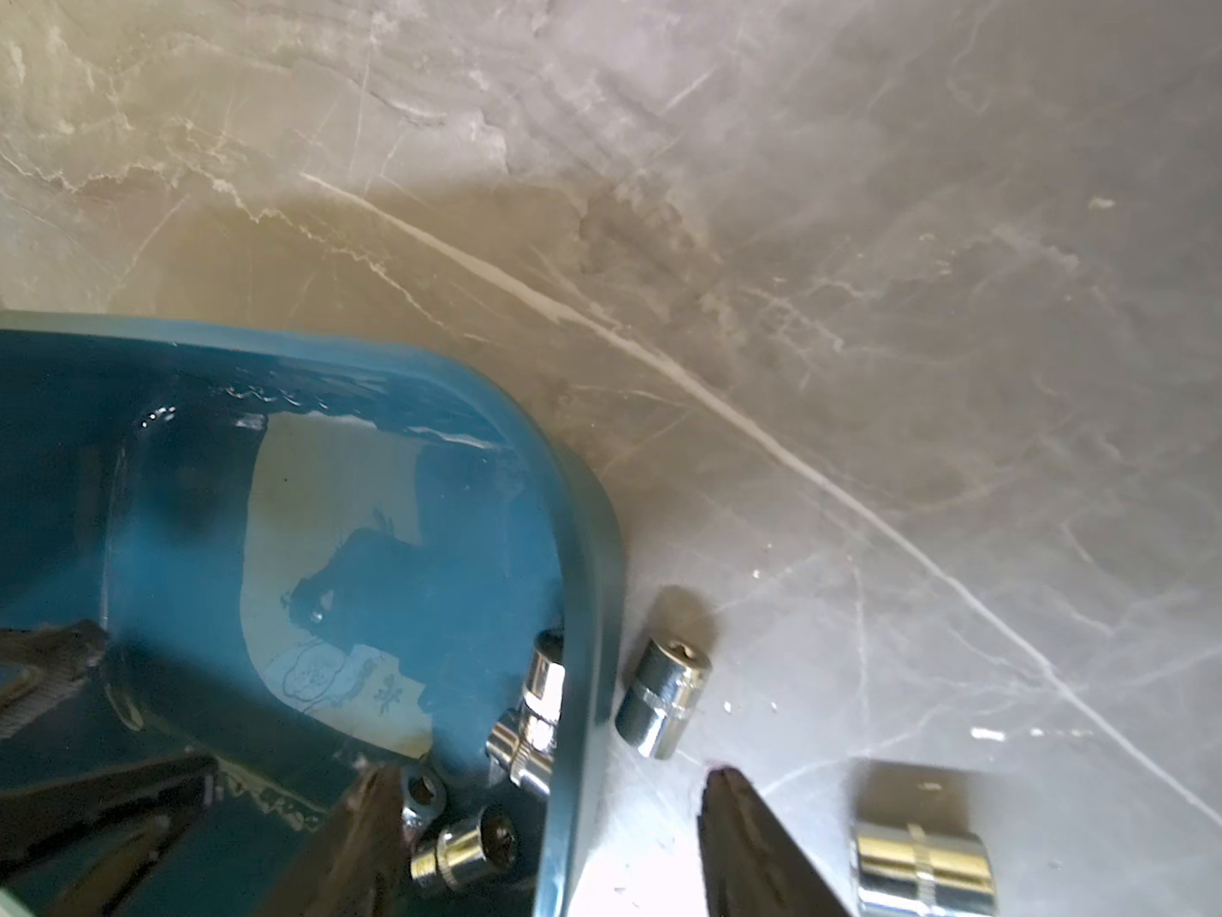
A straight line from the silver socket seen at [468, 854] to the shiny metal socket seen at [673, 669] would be 84 millimetres long.
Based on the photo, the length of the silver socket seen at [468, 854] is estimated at 35 millimetres.
